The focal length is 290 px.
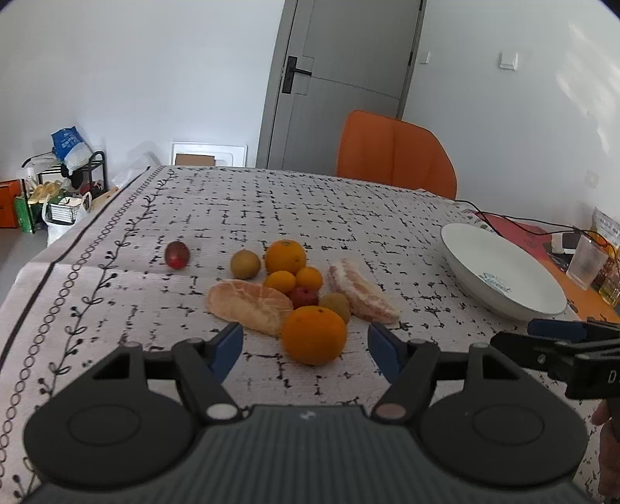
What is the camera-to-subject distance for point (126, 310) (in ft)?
0.609

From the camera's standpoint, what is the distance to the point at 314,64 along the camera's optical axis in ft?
4.634

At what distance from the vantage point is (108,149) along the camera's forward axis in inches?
55.25

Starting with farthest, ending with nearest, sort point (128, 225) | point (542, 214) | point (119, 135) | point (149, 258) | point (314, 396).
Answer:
1. point (119, 135)
2. point (542, 214)
3. point (128, 225)
4. point (149, 258)
5. point (314, 396)

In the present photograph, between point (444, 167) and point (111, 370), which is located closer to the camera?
point (111, 370)

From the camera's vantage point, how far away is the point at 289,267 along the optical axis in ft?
0.813

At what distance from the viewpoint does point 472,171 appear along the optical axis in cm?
113.1

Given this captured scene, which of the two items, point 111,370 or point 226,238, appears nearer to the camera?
point 111,370

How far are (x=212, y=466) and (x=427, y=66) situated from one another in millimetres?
1930

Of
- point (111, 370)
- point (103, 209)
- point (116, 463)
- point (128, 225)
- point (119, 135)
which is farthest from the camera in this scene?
point (119, 135)

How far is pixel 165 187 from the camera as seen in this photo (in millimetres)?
397

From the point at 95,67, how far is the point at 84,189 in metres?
0.776

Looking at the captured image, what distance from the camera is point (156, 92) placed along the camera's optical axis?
1311 millimetres

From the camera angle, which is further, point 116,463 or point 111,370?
point 111,370

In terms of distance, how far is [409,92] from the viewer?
156.9cm

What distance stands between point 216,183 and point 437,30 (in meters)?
1.734

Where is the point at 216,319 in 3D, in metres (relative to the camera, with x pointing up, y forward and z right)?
(-0.045, 0.204, -0.068)

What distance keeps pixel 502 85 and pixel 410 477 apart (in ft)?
4.625

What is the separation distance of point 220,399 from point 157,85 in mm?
1822

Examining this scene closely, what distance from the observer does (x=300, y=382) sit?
172mm

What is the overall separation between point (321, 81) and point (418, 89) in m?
0.608

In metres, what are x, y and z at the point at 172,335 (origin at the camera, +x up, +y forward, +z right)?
(-0.053, 0.178, -0.093)

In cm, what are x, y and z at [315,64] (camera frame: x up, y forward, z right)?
(114.3, 141.1, 4.5)
